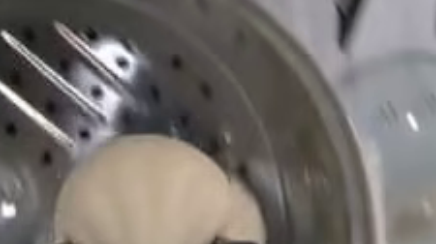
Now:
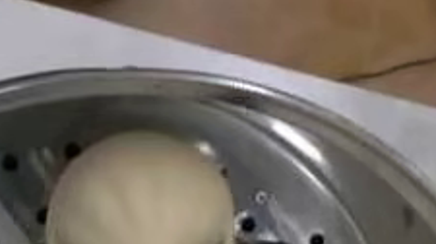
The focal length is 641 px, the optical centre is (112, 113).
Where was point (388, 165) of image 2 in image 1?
out of view
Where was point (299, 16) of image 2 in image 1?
out of view
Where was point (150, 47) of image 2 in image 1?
out of view
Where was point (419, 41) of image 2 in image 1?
out of view
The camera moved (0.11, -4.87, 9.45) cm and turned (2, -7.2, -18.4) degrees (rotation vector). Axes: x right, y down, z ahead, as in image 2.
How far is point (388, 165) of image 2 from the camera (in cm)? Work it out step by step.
Same point in image 1: out of view, so can't triangulate
Depth ≈ 20.3 cm
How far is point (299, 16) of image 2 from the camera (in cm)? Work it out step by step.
Same point in image 1: out of view, so can't triangulate
Depth ≈ 125.4 cm
